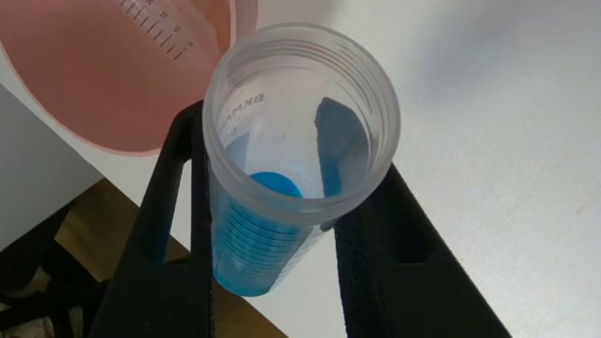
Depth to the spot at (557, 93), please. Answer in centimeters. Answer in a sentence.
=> The spot at (557, 93) appears at a camera distance of 23.2 centimeters.
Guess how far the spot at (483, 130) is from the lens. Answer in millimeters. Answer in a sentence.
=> The distance between the lens and the spot at (483, 130) is 251 millimeters.
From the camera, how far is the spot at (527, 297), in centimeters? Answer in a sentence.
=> In camera coordinates, the spot at (527, 297) has a depth of 28.6 centimeters.
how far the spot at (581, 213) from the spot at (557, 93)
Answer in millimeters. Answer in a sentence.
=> Going straight from the spot at (581, 213) to the spot at (557, 93) covers 63 millimeters.
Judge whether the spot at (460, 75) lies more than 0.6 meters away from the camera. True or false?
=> false
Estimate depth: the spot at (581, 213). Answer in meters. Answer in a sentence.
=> Looking through the camera, the spot at (581, 213) is about 0.254 meters away.
